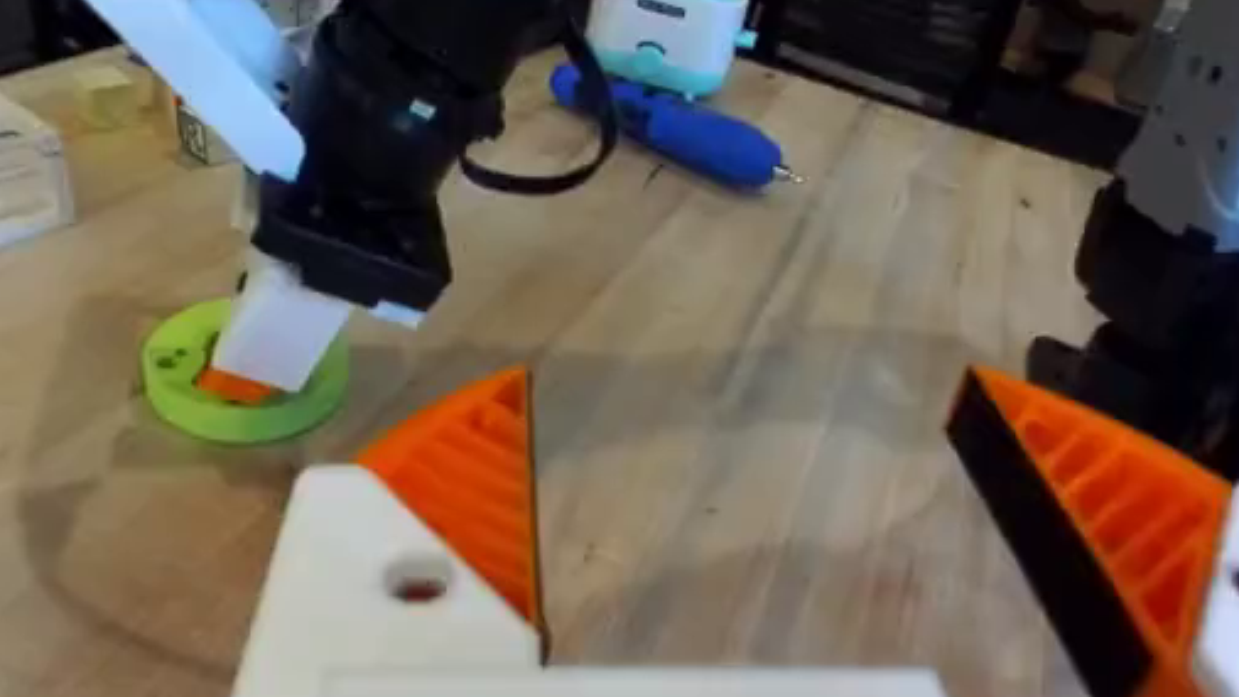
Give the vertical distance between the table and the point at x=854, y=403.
about 0.0 in
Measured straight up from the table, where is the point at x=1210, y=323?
about 4.4 in
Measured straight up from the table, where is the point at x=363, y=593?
about 7.7 in
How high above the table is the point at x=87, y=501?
about 0.0 in
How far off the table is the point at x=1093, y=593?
about 7.8 in
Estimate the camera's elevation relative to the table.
about 11.0 in
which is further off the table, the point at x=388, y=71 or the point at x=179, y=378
the point at x=388, y=71
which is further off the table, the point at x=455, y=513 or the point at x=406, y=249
the point at x=455, y=513
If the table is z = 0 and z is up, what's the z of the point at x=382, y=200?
about 5.4 in
